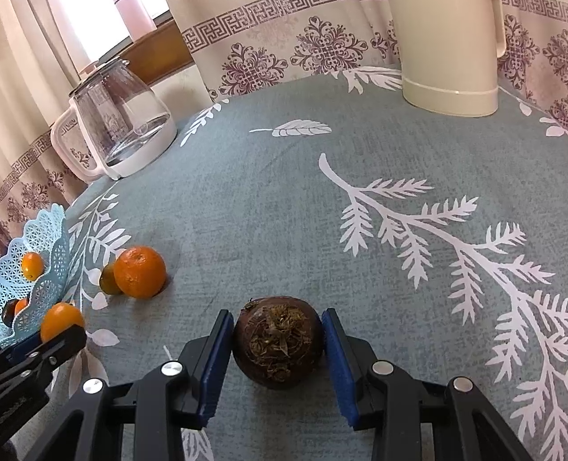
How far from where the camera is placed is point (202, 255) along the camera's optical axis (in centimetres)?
19.5

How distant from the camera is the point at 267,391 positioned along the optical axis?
11.4 cm

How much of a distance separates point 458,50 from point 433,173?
0.15 metres

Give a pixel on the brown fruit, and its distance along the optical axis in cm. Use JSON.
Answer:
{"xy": [277, 342], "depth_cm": 10.0}

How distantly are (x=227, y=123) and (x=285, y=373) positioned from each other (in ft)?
1.17

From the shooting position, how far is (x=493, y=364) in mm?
85

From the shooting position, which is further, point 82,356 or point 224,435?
point 82,356

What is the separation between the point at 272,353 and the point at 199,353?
29mm

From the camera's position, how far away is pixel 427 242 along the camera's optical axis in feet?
0.46

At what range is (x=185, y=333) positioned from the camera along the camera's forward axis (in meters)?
0.15

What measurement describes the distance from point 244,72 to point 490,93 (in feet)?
1.40

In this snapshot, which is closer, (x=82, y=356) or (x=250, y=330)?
(x=250, y=330)

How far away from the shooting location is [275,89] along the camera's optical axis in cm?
41.7

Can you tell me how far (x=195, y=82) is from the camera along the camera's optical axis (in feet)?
1.74

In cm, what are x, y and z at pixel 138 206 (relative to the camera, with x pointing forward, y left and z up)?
(28.6, 16.8, 3.0)

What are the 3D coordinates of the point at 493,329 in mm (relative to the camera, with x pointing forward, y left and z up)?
(96, -100, -45)

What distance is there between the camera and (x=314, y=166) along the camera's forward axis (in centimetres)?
22.2

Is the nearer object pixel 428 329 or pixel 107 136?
pixel 428 329
